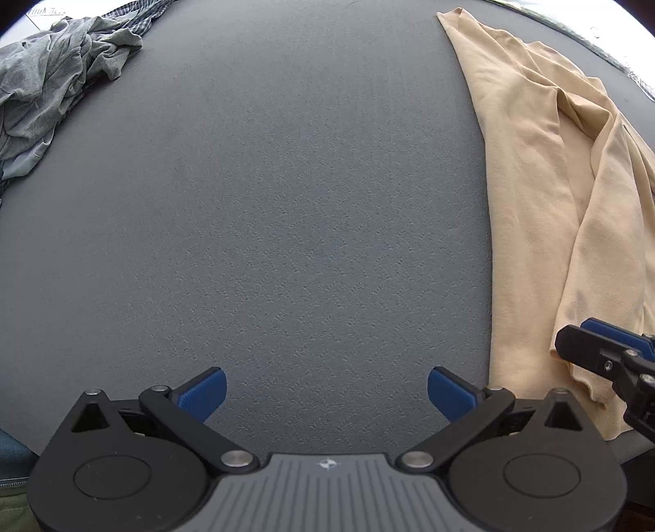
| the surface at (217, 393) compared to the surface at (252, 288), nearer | the surface at (217, 393) |
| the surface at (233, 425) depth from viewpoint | 18 centimeters |
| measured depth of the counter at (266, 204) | 19 centimeters |
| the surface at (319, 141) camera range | 20 centimeters |
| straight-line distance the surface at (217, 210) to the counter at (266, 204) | 4 centimeters |
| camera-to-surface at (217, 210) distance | 19 centimeters |
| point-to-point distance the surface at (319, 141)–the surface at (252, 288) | 11 centimeters |
